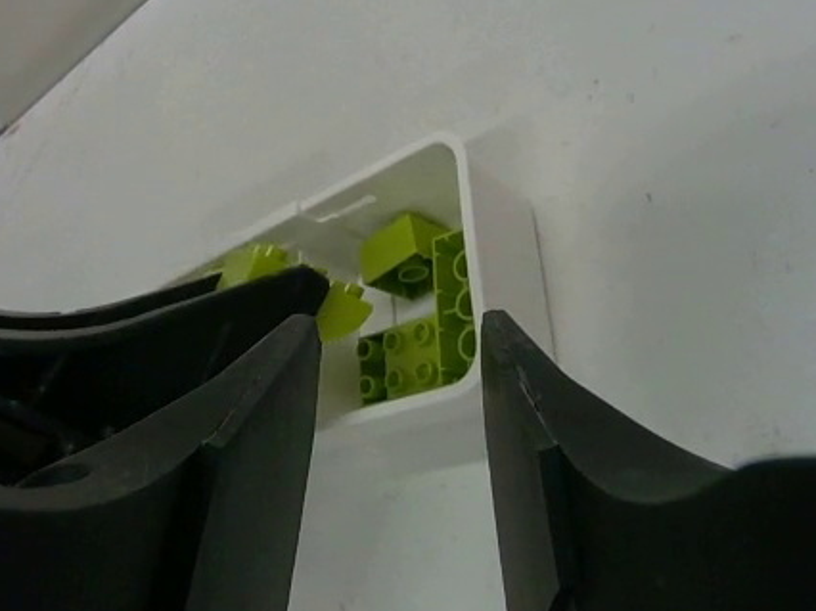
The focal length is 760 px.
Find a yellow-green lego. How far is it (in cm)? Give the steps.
Position in the image: (397, 255)
Opposite edges: (364, 243), (432, 261)
Size in pixels = sqrt((432 - 364)^2 + (261 - 243)^2) = 70 px
True size: about 3.1 cm
Distance = focal length * true size / size in pixels = 760 * 3.1 / 70 = 33.7 cm
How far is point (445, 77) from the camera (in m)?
0.38
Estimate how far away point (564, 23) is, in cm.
33.3
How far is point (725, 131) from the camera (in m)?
0.27
